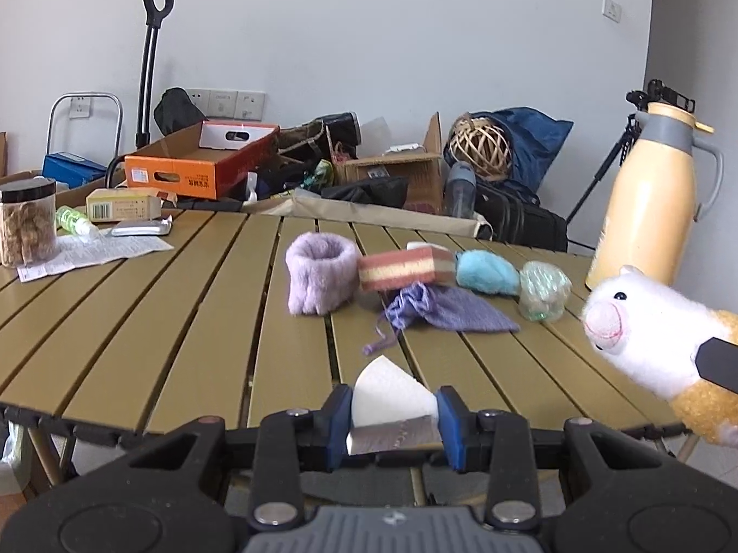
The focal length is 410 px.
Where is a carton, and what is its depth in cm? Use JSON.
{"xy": [422, 170], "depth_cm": 88.3}
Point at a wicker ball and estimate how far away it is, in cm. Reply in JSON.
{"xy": [479, 143], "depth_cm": 113.4}
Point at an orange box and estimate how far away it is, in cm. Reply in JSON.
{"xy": [180, 165], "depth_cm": 65.6}
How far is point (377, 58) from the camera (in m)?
1.108
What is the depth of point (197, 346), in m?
0.281
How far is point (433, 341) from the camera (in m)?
0.354
